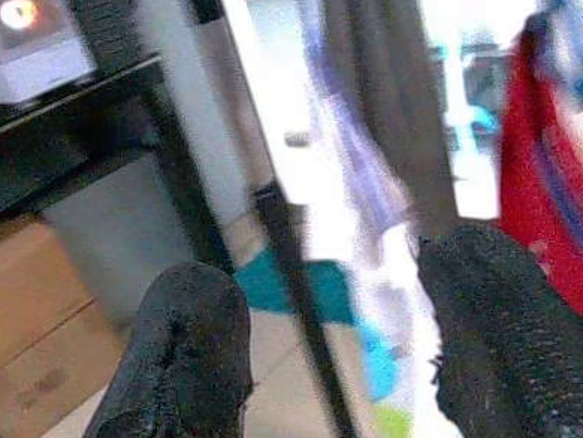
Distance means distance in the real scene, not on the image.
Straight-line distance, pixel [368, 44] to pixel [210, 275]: 110.6 cm.
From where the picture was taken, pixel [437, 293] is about 9.0 cm away.
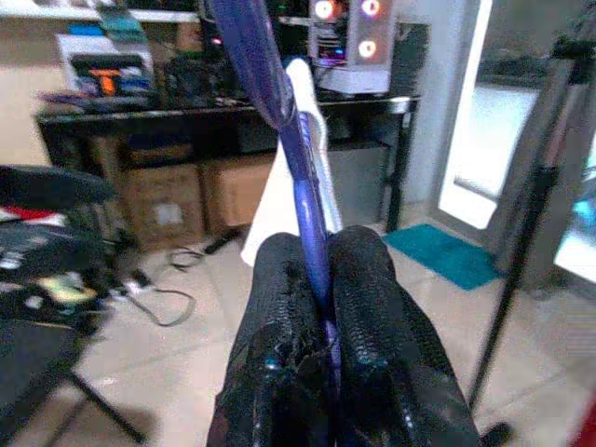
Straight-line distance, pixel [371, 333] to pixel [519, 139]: 142.3 cm.
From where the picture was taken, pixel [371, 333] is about 6.2 cm away.
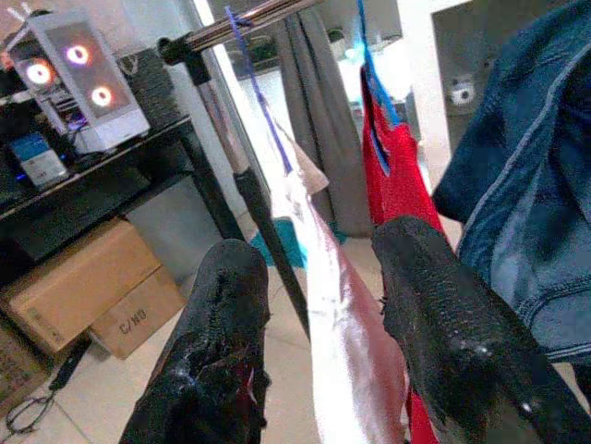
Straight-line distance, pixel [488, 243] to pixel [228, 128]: 33.9 cm.
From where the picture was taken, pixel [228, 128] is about 46.5 cm away.
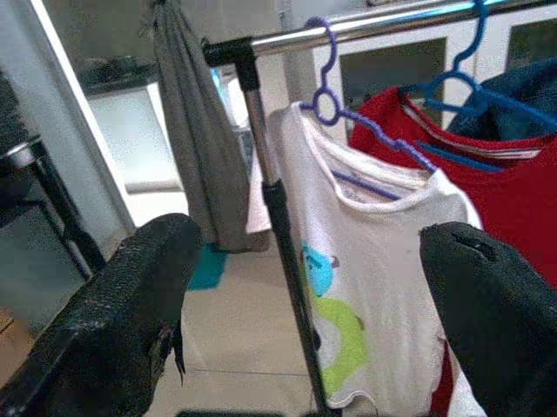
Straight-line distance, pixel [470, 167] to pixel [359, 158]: 10.6 cm.
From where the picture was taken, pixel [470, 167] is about 33.9 cm away.
